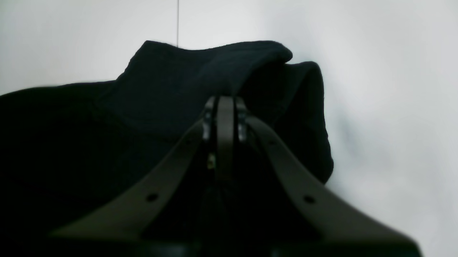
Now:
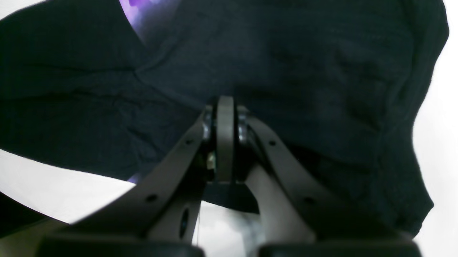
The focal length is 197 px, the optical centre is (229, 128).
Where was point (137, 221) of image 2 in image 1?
on the gripper
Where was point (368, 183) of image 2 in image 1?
hidden
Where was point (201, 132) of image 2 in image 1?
on the gripper
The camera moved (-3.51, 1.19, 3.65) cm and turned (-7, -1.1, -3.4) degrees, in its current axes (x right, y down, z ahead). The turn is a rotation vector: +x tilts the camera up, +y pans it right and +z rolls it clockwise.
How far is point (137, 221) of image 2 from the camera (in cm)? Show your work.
Same point in image 1: it moves with the camera, so can't triangulate
Depth ≈ 4.9 cm
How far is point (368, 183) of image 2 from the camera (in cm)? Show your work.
Same point in image 1: hidden, so can't triangulate
Depth ≈ 17.3 cm
